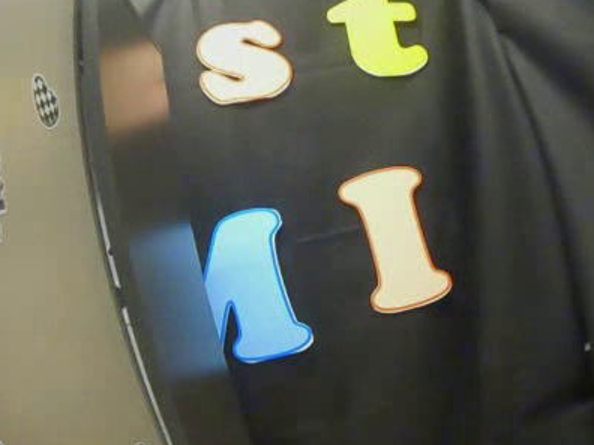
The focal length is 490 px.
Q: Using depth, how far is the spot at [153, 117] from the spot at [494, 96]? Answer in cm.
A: 75 centimetres.
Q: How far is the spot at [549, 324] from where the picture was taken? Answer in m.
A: 0.84 metres.
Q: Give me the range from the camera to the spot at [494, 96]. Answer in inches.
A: 39 inches.
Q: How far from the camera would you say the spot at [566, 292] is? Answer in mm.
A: 832 millimetres.
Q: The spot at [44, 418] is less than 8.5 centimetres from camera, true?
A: No.
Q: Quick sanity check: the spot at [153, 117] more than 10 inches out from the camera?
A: Yes.
